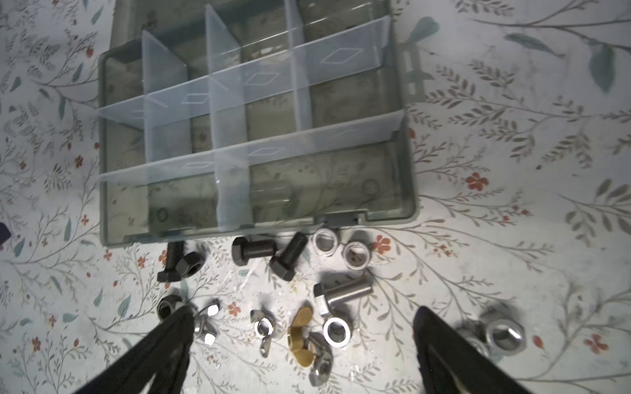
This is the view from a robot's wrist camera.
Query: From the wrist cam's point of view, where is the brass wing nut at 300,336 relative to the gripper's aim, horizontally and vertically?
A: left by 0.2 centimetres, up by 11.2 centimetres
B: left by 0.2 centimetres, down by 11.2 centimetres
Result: B: left by 0.2 centimetres, down by 11.2 centimetres
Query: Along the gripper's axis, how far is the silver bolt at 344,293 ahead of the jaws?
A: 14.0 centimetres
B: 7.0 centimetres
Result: B: 7.0 centimetres
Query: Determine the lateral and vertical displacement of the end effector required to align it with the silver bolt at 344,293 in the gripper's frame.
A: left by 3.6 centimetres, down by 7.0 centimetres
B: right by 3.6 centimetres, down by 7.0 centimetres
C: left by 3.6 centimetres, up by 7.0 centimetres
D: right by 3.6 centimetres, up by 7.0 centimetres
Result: B: right by 3.6 centimetres, down by 7.0 centimetres
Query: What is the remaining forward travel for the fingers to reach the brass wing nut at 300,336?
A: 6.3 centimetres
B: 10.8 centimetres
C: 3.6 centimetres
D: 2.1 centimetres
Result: A: 6.3 centimetres
